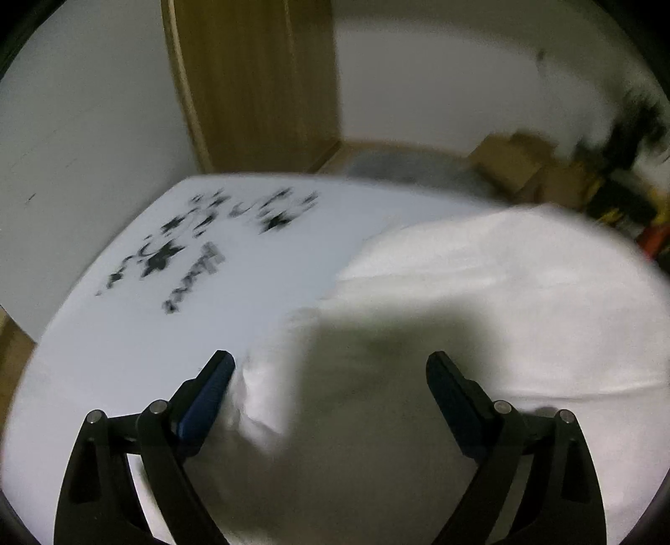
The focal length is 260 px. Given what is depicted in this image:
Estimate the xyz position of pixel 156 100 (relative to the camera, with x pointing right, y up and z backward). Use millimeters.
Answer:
(-361, 368, -324)

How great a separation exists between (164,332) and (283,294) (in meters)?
0.111

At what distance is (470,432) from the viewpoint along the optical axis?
0.063 metres

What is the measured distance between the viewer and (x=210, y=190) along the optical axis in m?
0.350

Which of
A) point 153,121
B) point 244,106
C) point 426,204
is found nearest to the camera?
point 426,204

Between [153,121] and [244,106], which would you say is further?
[244,106]

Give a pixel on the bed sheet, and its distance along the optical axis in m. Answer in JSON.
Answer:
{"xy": [293, 260], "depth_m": 0.226}

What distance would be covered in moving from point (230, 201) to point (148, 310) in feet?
0.605

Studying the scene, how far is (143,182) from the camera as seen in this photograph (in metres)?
0.376

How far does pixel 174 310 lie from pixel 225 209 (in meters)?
0.159

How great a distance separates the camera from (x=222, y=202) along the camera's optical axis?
12.42 inches

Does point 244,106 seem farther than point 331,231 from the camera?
Yes

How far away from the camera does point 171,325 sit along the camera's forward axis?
18.5 cm

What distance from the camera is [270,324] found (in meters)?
0.183

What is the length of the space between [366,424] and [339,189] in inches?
10.39

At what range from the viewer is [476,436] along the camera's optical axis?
0.195 feet

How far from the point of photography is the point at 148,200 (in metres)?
0.399

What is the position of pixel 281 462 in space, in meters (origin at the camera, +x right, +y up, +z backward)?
(-0.030, -0.102, -0.116)
